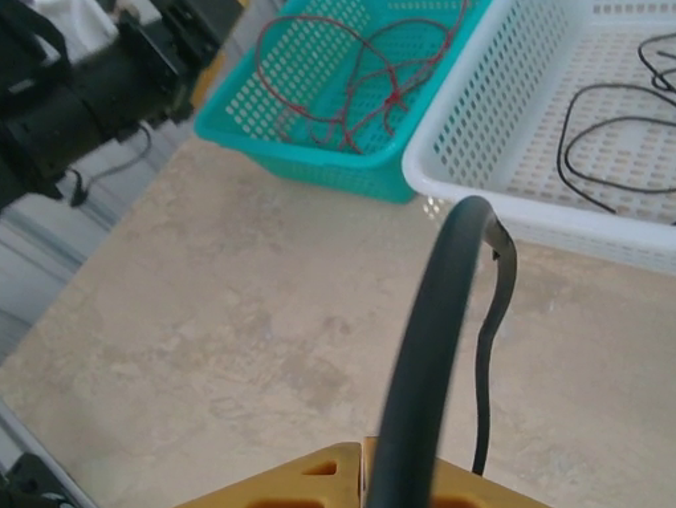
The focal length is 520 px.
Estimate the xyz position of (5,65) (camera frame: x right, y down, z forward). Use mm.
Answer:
(-194, -110, 316)

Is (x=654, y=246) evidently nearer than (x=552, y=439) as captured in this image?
Yes

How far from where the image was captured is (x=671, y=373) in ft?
1.129

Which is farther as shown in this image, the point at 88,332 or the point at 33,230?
the point at 33,230

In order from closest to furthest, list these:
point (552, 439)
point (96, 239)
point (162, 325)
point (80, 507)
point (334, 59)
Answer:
point (552, 439) → point (80, 507) → point (162, 325) → point (334, 59) → point (96, 239)

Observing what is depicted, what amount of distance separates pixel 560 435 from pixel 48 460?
494 mm

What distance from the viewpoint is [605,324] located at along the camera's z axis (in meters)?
0.381

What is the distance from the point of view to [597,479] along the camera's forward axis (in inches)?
12.94

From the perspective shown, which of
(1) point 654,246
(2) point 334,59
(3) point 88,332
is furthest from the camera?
(2) point 334,59

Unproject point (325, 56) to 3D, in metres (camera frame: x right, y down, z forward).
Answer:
(-0.015, -0.248, 0.668)

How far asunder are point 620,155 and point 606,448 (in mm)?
252

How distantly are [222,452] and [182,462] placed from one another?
0.137 feet

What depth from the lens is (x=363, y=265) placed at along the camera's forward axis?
506 millimetres

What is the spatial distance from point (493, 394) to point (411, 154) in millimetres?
194

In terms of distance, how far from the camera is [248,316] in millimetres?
530

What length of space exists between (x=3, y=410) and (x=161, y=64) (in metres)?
0.472

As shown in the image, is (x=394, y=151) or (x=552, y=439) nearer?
(x=552, y=439)

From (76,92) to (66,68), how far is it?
16 mm

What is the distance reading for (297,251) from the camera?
552 mm

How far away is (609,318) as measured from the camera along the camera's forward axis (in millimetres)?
382

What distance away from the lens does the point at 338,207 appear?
0.561 m

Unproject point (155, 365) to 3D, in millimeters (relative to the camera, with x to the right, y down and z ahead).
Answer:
(-189, 116, 546)

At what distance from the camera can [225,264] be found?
1.919ft
